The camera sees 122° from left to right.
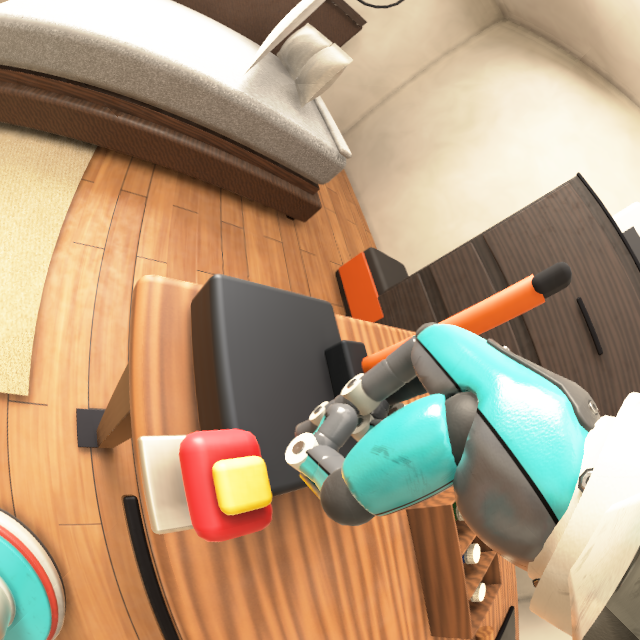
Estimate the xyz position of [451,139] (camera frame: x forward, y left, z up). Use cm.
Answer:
(211.6, -114.3, 156.9)

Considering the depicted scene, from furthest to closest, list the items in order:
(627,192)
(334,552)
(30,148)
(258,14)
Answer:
(258,14) → (627,192) → (30,148) → (334,552)

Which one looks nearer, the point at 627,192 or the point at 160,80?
the point at 160,80

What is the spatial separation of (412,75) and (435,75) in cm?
29.1

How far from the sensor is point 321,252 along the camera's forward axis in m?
1.882

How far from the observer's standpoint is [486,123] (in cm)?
187.6

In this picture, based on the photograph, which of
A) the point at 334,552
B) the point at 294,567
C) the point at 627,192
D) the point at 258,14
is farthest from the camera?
the point at 258,14

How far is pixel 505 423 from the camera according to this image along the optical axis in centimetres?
4.2

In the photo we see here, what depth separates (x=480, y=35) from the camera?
1.832 m

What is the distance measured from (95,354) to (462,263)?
4.852ft

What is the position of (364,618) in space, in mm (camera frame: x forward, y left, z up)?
(193, -45, -299)

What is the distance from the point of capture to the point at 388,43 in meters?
2.049

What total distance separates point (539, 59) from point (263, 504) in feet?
11.145

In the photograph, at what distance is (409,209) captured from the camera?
2.376m

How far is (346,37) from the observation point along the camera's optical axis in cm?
185.3

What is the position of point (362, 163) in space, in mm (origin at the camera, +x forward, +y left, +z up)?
(2832, -444, 1635)

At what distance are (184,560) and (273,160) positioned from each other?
5.324 feet

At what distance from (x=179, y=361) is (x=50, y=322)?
836mm

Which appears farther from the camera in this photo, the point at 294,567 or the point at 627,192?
the point at 627,192

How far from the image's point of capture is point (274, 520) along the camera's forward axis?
0.199 m

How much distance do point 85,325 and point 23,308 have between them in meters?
0.221

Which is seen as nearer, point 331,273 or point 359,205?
point 331,273

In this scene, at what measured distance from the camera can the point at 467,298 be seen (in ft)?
4.013
